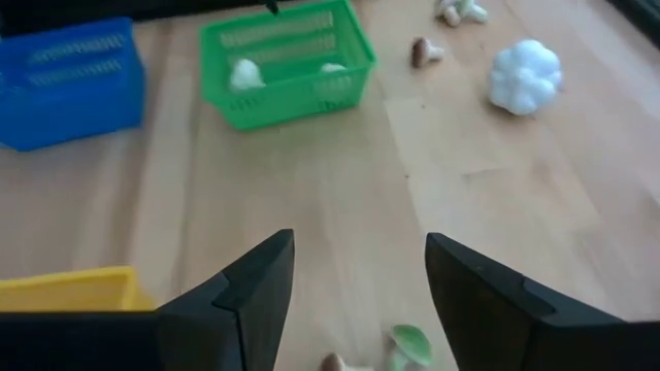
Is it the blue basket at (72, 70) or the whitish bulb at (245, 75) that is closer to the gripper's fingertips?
The whitish bulb
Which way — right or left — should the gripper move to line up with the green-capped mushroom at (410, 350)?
Right
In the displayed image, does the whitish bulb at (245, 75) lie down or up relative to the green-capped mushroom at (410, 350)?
Up
